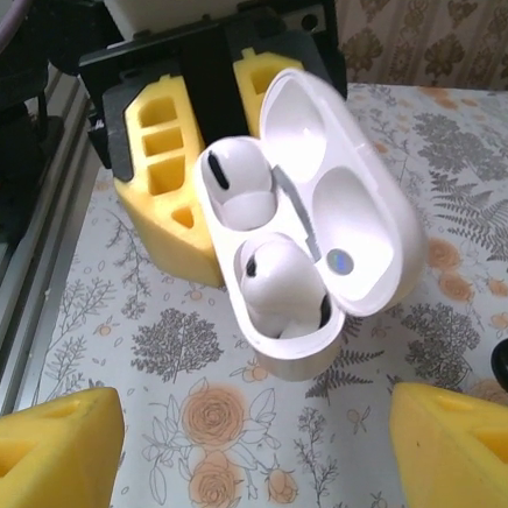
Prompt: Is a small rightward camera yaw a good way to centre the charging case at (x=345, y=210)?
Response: yes

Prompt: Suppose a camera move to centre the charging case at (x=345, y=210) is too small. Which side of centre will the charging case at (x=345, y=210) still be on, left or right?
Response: right

